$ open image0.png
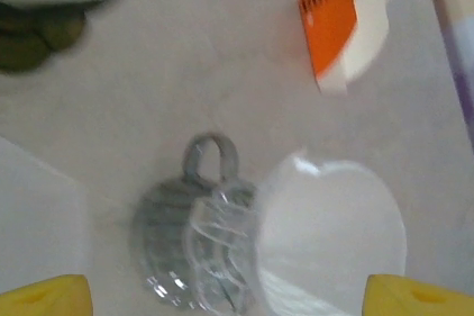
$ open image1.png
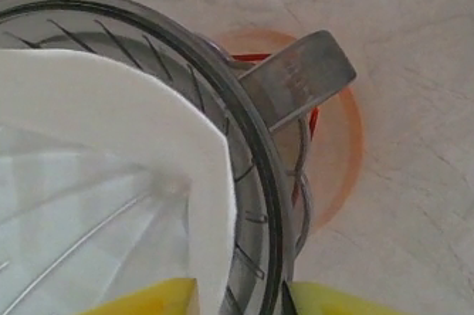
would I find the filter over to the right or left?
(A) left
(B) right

A

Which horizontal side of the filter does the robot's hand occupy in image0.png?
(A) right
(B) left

B

